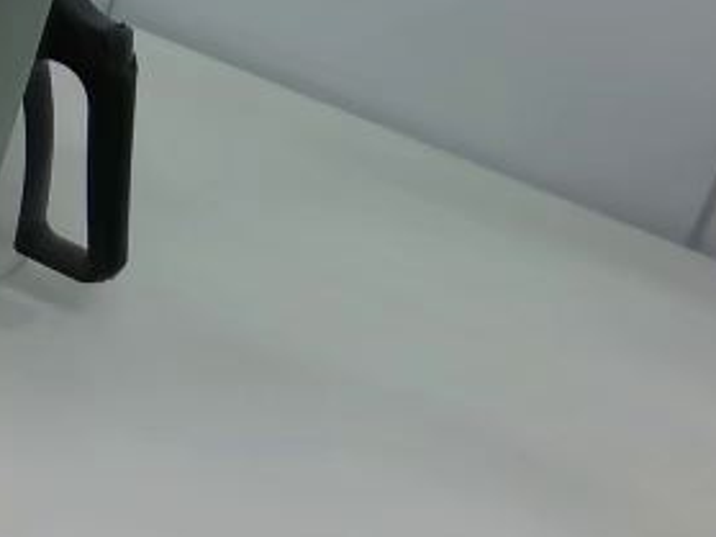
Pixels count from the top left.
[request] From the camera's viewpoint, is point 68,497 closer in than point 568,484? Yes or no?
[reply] yes
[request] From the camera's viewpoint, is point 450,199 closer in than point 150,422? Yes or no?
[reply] no
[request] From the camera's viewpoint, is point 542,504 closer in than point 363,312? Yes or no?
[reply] yes
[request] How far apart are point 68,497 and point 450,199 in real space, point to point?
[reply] about 44.0cm
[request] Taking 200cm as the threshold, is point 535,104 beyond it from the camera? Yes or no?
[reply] no
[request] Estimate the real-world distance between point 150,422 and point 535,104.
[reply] about 48.4cm
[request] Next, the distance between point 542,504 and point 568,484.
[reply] about 2.4cm
